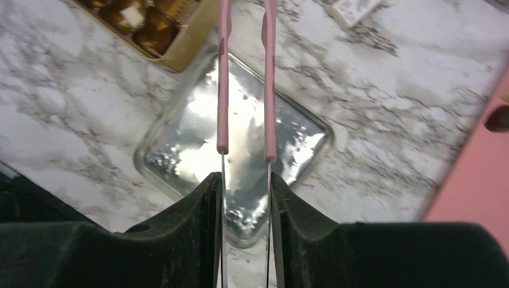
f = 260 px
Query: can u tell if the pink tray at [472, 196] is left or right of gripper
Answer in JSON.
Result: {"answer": "right"}
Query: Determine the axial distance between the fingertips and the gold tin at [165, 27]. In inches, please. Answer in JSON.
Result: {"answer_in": 8.0}
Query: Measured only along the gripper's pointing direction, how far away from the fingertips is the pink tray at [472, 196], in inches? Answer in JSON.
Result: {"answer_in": 2.6}
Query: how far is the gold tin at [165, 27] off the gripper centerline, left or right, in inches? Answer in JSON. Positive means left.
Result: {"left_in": 3.7}
